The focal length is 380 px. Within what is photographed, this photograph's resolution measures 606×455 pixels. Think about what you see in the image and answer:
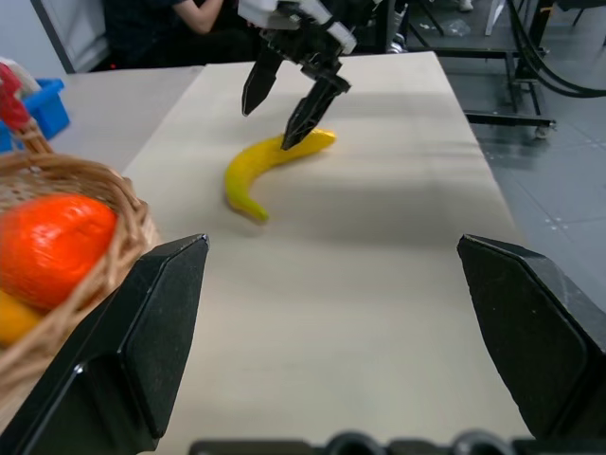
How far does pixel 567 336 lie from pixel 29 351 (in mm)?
176

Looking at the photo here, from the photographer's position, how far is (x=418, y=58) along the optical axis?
23.55 inches

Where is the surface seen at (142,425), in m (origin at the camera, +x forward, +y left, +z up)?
(0.067, 0.029, -0.036)

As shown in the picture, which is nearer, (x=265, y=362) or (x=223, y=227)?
(x=265, y=362)

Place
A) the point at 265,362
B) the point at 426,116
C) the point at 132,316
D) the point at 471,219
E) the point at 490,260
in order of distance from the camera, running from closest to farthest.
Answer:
1. the point at 132,316
2. the point at 490,260
3. the point at 265,362
4. the point at 471,219
5. the point at 426,116

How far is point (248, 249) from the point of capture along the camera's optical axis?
1.010ft

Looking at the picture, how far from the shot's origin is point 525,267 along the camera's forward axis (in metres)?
0.073

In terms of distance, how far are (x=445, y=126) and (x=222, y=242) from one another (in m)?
0.286

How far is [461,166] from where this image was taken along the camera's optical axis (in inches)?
14.38

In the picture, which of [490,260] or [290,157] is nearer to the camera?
[490,260]

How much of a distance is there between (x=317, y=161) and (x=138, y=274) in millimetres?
335

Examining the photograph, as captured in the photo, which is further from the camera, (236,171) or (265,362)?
(236,171)

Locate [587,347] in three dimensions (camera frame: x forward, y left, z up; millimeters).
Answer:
(58, -45, -19)

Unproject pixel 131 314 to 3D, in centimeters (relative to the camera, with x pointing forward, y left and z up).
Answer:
(6.3, 2.9, -1.5)

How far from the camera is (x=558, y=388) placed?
0.063 metres

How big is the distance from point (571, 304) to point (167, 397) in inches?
2.98

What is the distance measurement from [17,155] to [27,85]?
1.128 feet

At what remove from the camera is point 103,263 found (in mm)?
176

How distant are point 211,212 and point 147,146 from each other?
18.3 centimetres

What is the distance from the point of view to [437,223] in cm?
31.1

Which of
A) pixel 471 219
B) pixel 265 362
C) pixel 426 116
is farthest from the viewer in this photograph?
pixel 426 116

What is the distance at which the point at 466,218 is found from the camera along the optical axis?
0.311 meters

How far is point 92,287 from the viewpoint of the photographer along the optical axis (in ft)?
0.549
